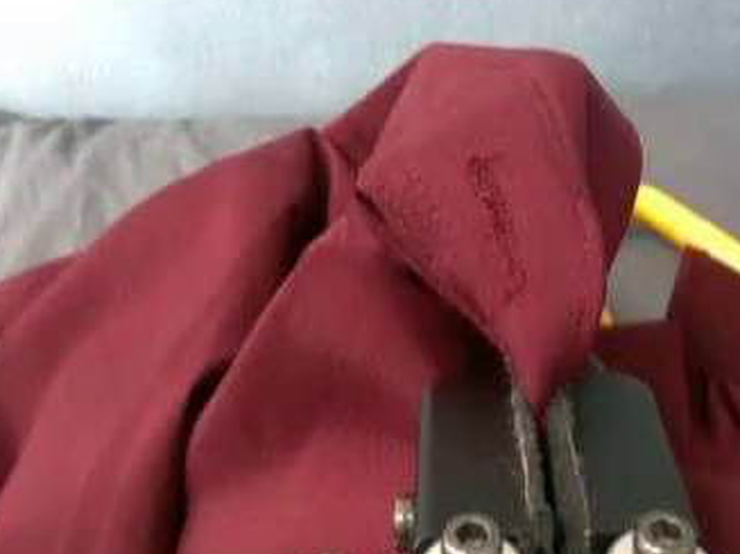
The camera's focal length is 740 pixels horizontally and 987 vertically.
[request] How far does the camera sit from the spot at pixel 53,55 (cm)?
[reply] 67.0 cm.
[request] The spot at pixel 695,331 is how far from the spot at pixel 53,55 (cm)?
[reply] 59.8 cm.
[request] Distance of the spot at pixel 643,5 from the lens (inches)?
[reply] 15.4 in.
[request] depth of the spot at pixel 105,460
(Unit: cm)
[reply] 19.2 cm.
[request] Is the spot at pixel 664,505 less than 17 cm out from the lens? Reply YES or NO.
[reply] YES.
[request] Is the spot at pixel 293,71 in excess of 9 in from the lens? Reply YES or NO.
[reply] YES.
